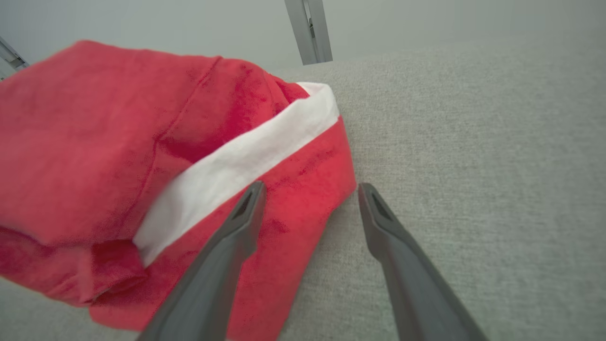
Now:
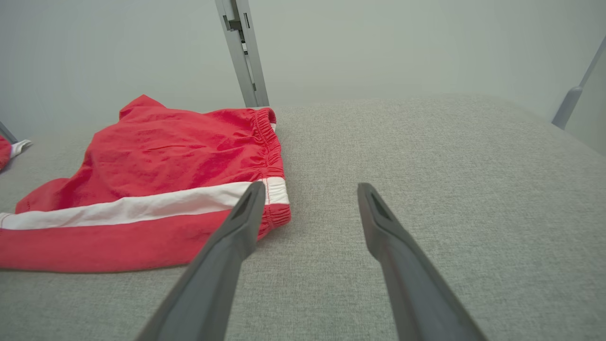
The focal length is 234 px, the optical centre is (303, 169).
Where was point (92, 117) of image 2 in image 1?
hidden
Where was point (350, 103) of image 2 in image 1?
[498, 46]
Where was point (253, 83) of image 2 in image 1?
[310, 25]
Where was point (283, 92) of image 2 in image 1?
[351, 36]
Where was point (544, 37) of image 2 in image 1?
out of view
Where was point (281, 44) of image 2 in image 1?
out of view
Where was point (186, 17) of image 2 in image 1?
out of view
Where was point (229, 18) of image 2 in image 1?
out of view
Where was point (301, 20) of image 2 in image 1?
out of view
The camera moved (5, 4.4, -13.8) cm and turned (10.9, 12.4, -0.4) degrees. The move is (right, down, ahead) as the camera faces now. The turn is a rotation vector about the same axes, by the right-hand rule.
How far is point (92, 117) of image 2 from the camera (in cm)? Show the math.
Same point in image 1: hidden, so can't triangulate
Depth ≈ 79.2 cm
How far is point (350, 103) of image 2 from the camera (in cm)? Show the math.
Same point in image 1: (498, 46)
Lens distortion: too large to triangulate
Depth ≈ 40.4 cm
